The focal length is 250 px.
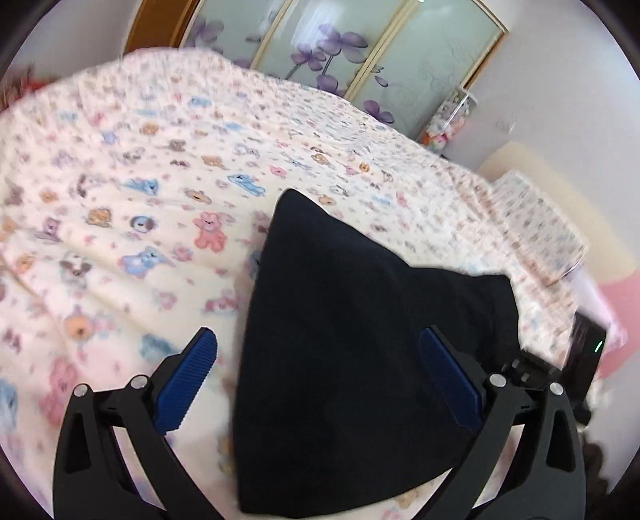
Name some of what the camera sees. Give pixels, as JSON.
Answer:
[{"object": "pants", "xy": [340, 320]}, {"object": "pillow", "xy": [536, 224]}]

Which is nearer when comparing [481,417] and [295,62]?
[481,417]

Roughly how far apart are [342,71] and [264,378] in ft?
7.189

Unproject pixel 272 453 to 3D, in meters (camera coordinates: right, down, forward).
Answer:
(-0.027, 0.110, 0.107)

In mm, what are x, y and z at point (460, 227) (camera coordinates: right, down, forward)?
(367, -88, 562)

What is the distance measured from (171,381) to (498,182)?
150.1 centimetres

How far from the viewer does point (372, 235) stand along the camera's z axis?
33.8 centimetres

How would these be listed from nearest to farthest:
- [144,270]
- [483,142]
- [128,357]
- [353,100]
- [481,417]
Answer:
[481,417]
[128,357]
[144,270]
[483,142]
[353,100]

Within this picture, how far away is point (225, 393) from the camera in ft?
0.430

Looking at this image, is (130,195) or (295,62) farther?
(295,62)

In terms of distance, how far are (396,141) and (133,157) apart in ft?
3.480

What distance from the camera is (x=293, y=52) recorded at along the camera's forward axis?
4.684 ft

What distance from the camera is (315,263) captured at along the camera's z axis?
0.190m

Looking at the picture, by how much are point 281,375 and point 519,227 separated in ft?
4.031

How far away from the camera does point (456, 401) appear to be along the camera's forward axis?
0.070 meters

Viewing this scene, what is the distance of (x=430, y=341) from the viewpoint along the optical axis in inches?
3.98

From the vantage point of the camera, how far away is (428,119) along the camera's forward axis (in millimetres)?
1869

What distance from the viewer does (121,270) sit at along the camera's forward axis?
5.76 inches
